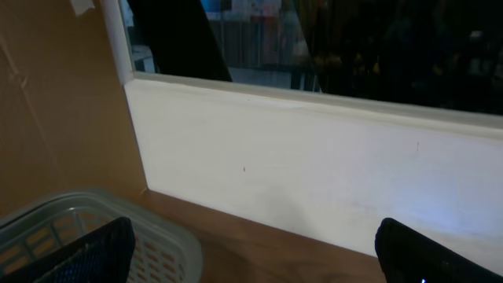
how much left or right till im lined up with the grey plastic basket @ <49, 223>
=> 319 mm left
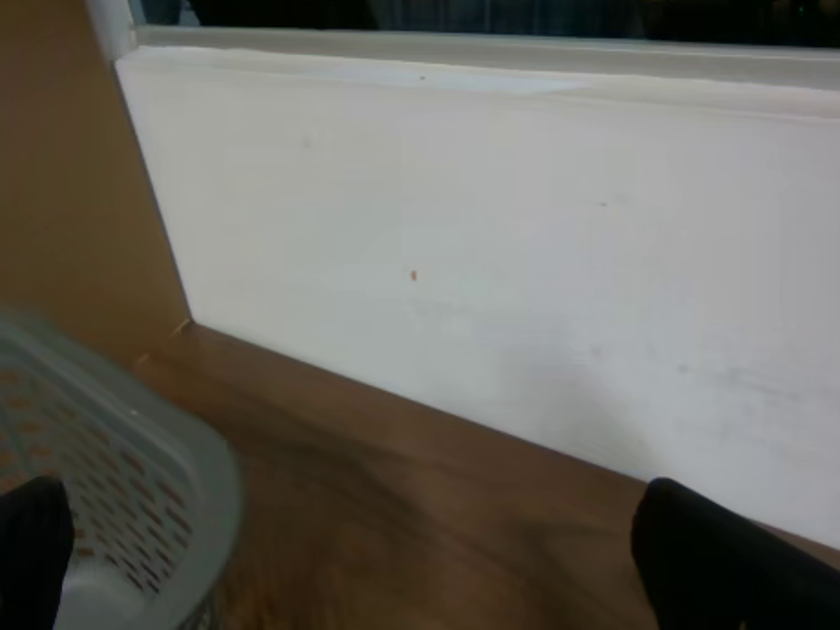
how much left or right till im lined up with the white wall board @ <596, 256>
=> 196 mm right
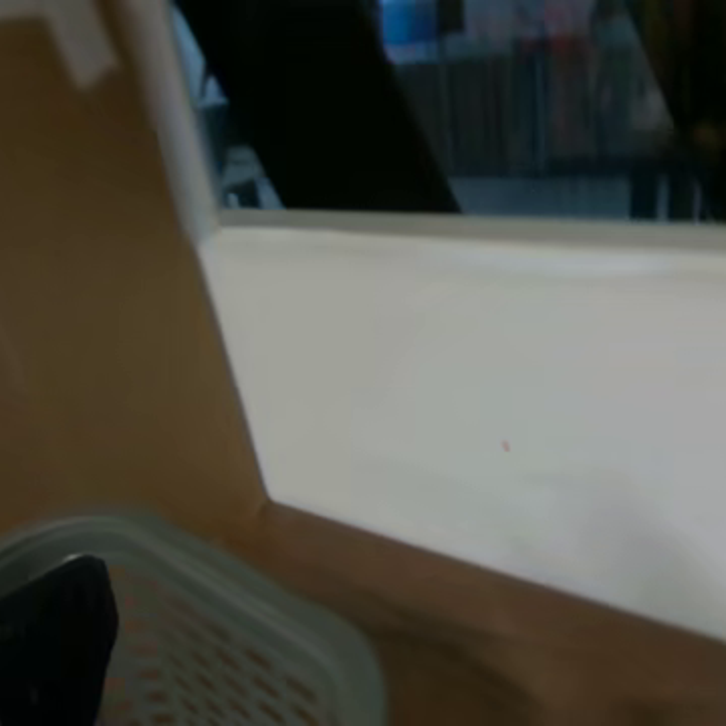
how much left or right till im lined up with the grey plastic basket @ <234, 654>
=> 109 mm left
